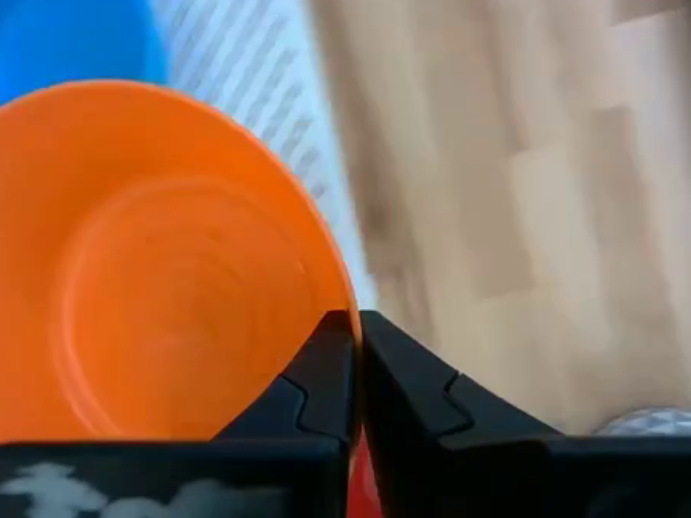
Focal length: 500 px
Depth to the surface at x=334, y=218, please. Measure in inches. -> ~9.4 in
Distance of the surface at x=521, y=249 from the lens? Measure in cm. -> ~36.5 cm
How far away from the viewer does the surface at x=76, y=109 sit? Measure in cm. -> ~11.1 cm
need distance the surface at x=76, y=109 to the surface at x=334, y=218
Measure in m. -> ~0.140 m
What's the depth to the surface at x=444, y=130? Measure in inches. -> ~14.3 in
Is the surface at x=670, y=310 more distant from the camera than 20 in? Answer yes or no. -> no
